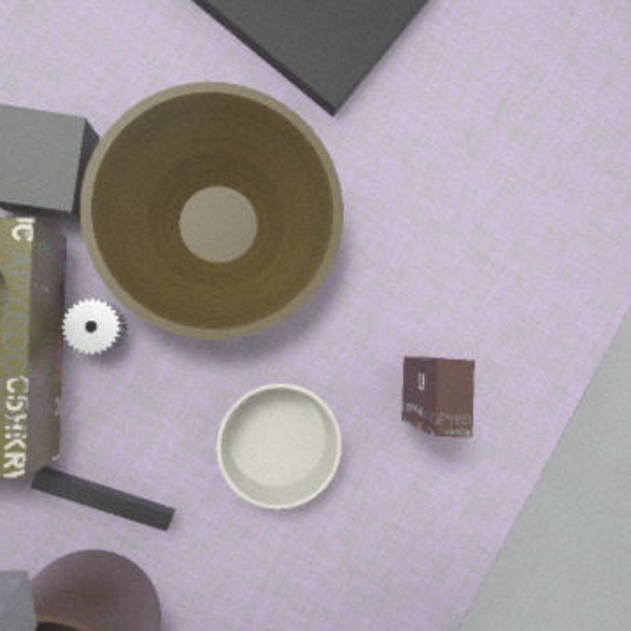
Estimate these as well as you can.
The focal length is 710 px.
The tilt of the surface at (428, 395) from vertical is 1°.
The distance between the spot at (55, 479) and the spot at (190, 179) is 15.5 cm.
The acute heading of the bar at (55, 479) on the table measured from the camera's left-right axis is 20°.
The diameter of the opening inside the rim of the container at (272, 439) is 5.3 cm.
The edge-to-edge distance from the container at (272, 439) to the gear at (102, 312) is 6.1 cm.
